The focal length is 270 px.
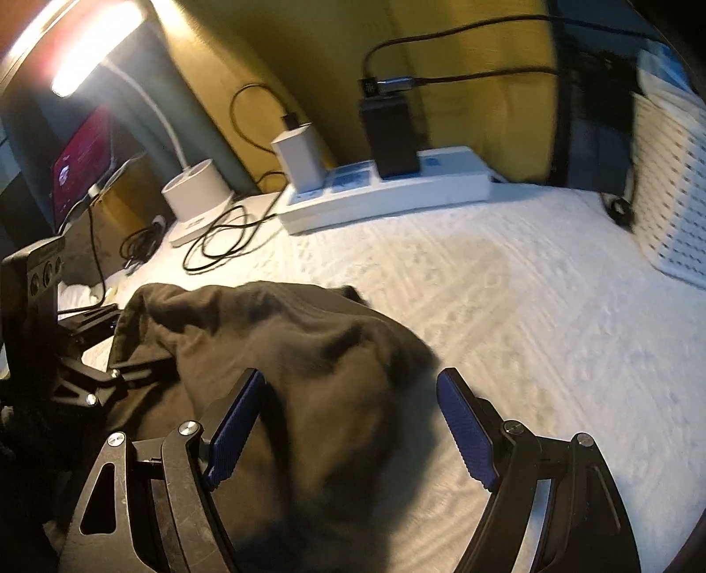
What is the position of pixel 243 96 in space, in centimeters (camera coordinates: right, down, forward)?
(-10.7, -20.1, 19.6)

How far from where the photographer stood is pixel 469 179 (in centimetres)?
18.6

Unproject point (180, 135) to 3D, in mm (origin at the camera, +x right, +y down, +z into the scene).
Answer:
(-230, -220, 258)

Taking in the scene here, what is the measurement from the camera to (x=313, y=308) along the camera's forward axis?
0.140 m

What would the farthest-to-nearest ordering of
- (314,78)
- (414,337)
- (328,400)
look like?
(314,78), (414,337), (328,400)

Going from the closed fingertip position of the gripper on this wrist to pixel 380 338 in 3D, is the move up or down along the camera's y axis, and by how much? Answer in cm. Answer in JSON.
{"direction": "up", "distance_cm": 2.0}

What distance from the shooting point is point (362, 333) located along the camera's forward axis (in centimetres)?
11.7

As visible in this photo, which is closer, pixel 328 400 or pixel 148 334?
pixel 328 400

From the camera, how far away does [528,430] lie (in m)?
0.064

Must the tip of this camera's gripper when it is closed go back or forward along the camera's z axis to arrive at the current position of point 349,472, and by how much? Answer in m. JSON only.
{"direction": "back", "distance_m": 0.047}

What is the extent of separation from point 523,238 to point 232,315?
0.650 ft

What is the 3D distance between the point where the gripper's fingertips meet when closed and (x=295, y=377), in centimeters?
3.0

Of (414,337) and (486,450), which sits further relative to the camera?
(414,337)

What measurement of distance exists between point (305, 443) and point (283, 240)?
0.612 feet

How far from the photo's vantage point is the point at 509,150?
0.595ft

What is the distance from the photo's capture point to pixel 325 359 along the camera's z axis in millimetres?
115

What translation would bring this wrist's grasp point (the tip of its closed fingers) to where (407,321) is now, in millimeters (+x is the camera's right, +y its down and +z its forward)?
(30, -25, 18)

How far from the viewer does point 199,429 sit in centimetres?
6.8

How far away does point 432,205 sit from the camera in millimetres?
205

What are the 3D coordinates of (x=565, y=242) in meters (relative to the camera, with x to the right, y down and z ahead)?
(0.150, -0.040, 0.144)

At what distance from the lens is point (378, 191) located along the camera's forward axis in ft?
0.660

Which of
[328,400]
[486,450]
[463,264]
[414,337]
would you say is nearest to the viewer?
[486,450]

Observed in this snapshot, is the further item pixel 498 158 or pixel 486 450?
pixel 498 158

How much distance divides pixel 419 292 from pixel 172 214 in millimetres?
453

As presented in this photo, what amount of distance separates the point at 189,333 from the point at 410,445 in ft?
0.482

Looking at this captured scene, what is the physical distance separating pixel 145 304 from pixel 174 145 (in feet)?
0.813
